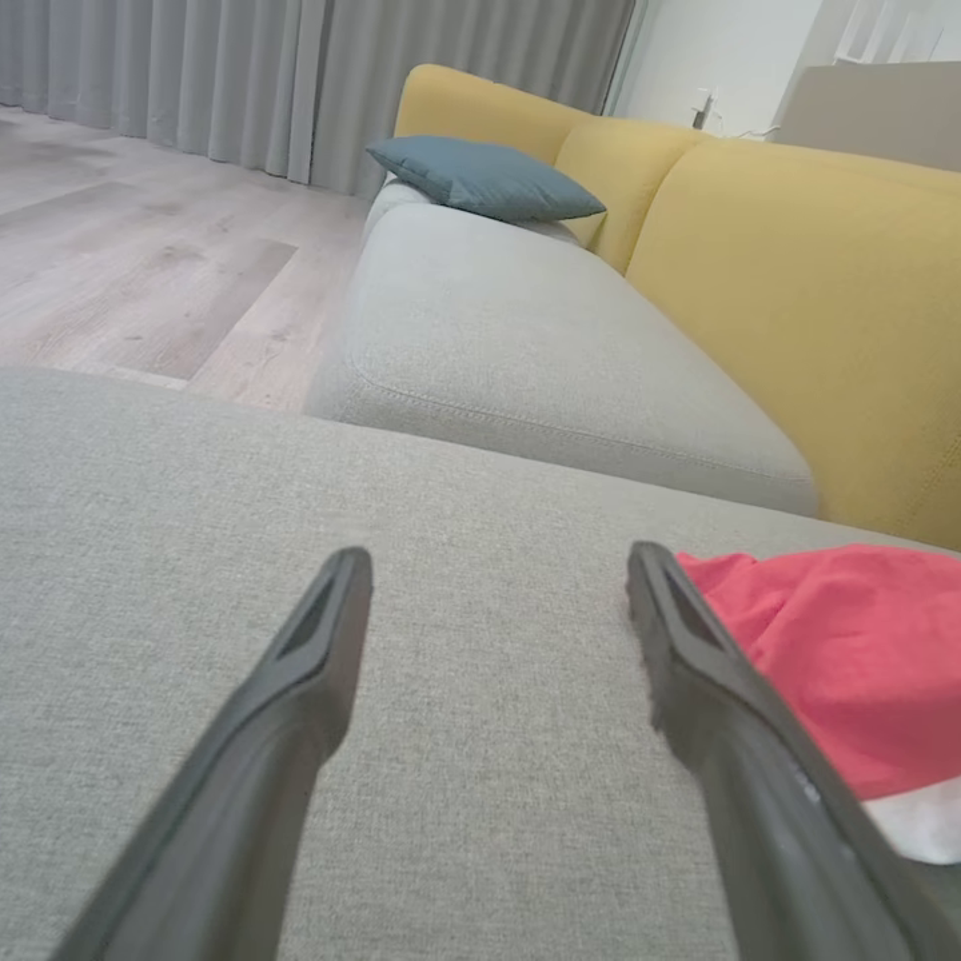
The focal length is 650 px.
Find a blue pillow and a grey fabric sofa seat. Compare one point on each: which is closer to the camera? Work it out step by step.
Blue pillow: pixel (479, 178), depth ≈ 155.6 cm
Grey fabric sofa seat: pixel (503, 351), depth ≈ 68.8 cm
Compare the depths: 68.8 < 155.6
Closer: grey fabric sofa seat
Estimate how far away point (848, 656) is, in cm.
25.5
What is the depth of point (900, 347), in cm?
70.4
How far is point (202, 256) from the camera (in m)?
1.860
